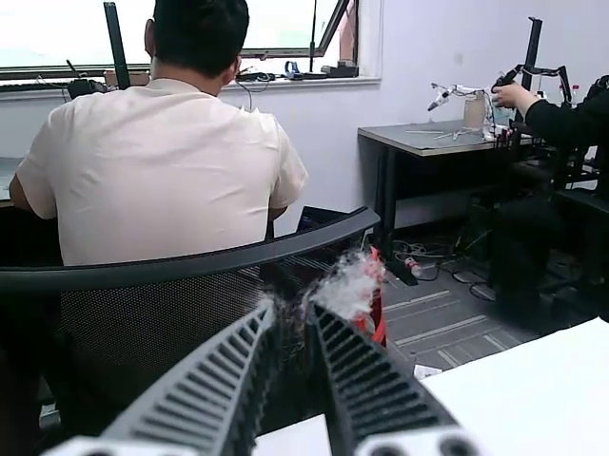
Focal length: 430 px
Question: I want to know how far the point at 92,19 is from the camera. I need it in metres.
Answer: 1.776 metres

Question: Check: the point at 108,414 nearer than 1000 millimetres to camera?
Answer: yes

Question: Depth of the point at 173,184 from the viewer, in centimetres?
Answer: 64.3 centimetres

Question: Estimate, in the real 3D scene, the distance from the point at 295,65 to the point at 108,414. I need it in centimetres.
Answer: 189.1 centimetres

